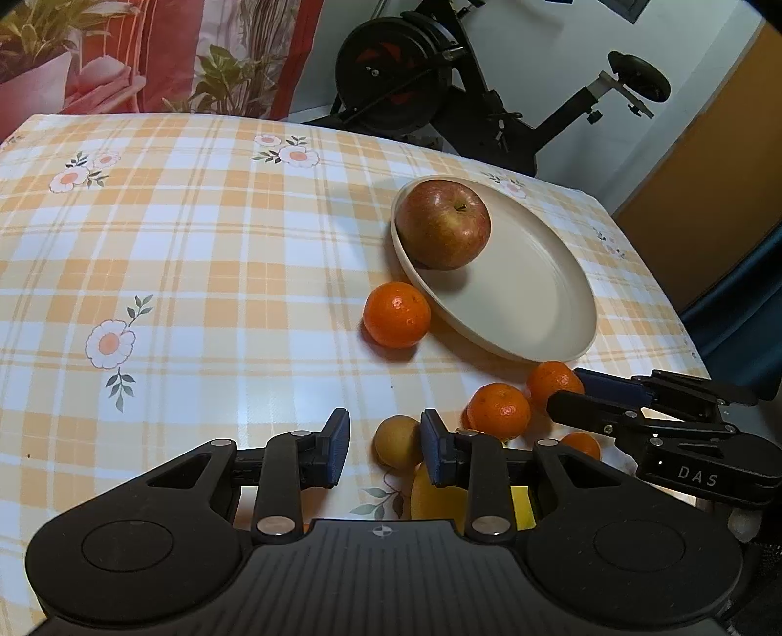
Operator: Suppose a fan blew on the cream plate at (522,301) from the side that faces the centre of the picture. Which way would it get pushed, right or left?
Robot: right
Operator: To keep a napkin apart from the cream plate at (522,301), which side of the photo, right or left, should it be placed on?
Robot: left
